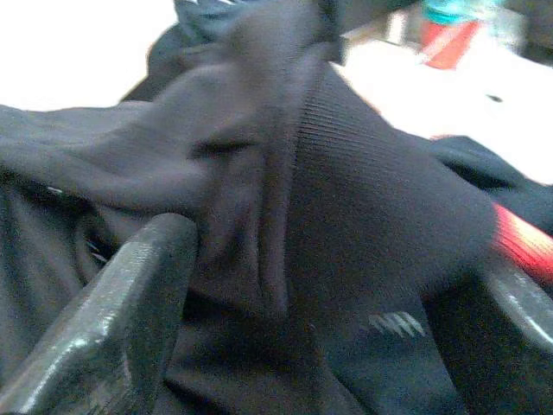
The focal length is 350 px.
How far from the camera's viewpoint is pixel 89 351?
5.3 cm

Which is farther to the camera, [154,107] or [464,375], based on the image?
[154,107]

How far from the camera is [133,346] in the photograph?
0.199ft

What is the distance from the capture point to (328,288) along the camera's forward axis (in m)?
0.080

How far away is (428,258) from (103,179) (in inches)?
3.68

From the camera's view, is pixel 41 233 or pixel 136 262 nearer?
pixel 136 262

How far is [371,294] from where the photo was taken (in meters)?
0.070

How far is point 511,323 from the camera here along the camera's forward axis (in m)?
0.061

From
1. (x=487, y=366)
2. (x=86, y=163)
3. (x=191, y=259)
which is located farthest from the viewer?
(x=86, y=163)

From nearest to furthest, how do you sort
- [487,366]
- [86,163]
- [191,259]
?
[487,366]
[191,259]
[86,163]

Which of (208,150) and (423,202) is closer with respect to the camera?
(423,202)

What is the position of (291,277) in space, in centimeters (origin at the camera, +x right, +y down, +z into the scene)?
(0.3, 1.8, 8.9)

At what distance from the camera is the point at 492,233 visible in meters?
0.068

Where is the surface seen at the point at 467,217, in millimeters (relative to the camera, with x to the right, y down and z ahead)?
(36, 2, 67)

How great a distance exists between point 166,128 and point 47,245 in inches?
2.27

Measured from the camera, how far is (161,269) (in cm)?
7.1

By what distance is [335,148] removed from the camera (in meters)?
0.070

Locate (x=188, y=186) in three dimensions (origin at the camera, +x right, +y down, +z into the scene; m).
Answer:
(-0.025, -0.006, 0.100)

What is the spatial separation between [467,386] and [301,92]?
7.0 cm

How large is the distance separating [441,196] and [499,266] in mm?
17

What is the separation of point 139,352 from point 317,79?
0.216 ft

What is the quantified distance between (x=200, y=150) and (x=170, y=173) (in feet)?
0.038

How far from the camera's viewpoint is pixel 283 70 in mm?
81
